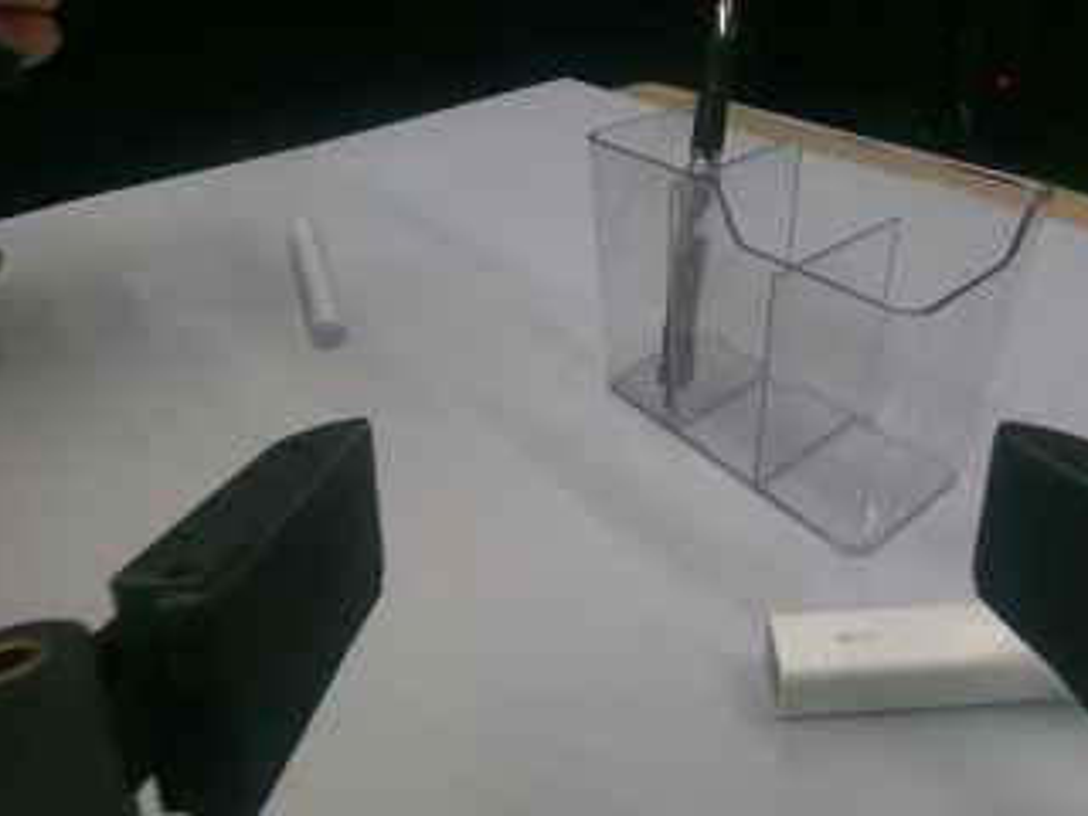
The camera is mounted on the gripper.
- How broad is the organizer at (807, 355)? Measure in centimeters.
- Best guess: 12.8 cm.
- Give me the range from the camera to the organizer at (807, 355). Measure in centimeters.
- It's about 20.2 cm away.
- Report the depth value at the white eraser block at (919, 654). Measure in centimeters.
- 17.5 cm or so.
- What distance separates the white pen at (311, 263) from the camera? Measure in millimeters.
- Estimated at 389 mm.
